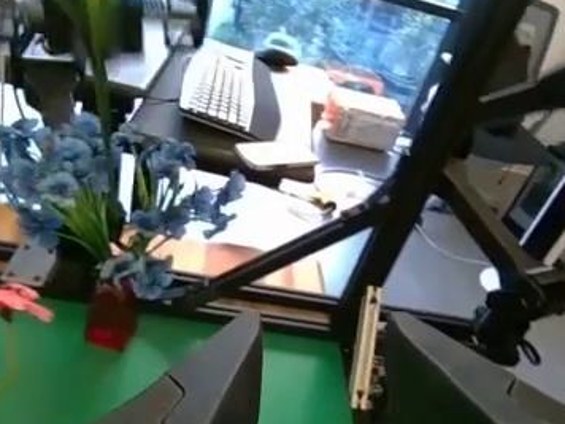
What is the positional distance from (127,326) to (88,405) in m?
0.105

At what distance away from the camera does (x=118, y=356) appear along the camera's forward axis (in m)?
0.600

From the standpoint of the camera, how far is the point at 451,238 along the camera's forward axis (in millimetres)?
2780

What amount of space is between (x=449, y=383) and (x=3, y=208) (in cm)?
79.7

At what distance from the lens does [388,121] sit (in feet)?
11.259

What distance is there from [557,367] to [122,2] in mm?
2372

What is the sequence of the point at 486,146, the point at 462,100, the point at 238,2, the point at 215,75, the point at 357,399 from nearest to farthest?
1. the point at 462,100
2. the point at 357,399
3. the point at 215,75
4. the point at 486,146
5. the point at 238,2

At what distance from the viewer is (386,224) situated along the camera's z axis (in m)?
0.611

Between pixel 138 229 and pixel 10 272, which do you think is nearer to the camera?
pixel 138 229

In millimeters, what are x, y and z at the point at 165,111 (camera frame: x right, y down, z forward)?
(-214, -182, 951)

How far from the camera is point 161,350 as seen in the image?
0.623 meters

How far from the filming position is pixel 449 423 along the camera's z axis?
71 mm

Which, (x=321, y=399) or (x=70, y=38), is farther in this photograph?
(x=321, y=399)

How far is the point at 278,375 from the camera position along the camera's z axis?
0.640 metres

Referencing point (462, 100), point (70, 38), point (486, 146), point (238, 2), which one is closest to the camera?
point (70, 38)

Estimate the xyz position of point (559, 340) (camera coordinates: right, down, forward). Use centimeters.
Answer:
(128.7, 59.8, 235.1)

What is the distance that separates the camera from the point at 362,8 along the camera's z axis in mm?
3385

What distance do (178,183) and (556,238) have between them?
2478 mm

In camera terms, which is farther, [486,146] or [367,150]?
[367,150]

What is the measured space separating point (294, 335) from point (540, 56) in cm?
262.6

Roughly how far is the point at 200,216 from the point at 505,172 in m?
2.844

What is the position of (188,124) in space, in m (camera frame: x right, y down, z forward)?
(-0.170, -0.156, 0.936)

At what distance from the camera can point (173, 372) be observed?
0.243ft
